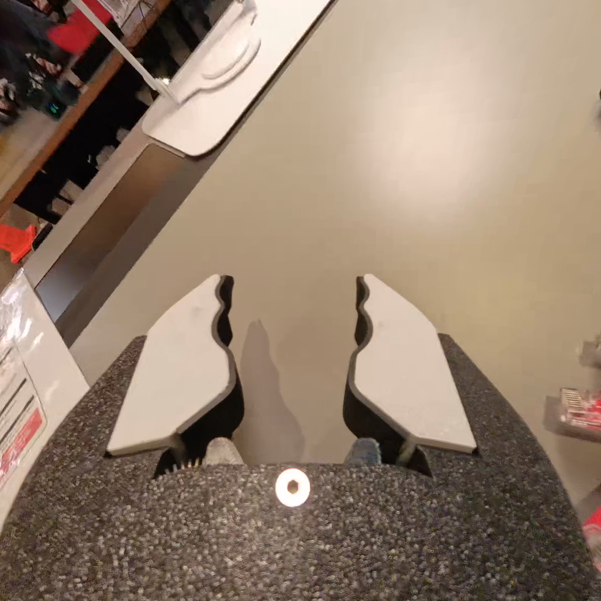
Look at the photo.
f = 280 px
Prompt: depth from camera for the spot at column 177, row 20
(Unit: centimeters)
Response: Roughly 136.6 cm from the viewpoint.

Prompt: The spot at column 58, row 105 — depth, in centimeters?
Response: It's about 107.1 cm away.

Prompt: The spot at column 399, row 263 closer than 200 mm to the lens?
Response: yes

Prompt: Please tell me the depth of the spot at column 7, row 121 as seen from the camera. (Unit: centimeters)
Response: That's 140.3 cm.

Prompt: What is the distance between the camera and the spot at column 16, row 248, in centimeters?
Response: Maybe 247.0 cm.

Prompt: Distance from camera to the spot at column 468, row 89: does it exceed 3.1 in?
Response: yes

